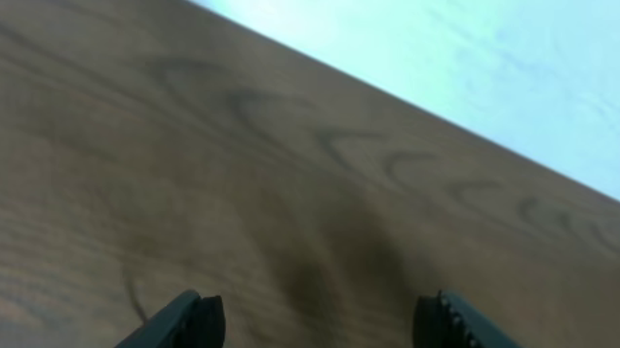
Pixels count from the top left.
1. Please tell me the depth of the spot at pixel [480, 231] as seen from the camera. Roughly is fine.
That's 581 mm.
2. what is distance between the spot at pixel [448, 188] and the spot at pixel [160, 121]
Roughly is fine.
Just about 370 mm.
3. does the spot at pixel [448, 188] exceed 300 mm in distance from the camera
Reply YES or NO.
YES
